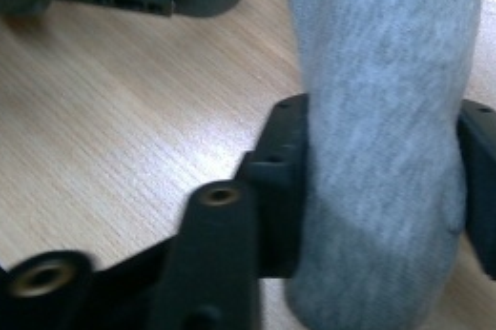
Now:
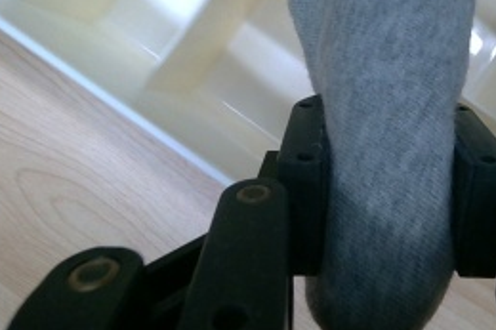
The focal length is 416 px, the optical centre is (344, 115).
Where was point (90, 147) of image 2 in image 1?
out of view
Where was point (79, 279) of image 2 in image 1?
on the gripper
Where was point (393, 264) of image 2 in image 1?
moved
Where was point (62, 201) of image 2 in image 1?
out of view
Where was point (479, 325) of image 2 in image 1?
out of view
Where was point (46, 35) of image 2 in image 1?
out of view
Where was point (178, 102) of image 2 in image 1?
out of view
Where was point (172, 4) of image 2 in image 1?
out of view
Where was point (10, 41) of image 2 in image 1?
out of view
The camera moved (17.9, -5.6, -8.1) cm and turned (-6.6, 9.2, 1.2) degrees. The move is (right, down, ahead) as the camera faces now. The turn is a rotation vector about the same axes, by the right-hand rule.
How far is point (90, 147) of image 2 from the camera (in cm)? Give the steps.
Same point in image 1: out of view, so can't triangulate
Estimated depth ~ 19.6 cm
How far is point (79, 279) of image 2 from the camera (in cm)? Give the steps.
Same point in image 1: it moves with the camera, so can't triangulate
Estimated depth ~ 5.5 cm
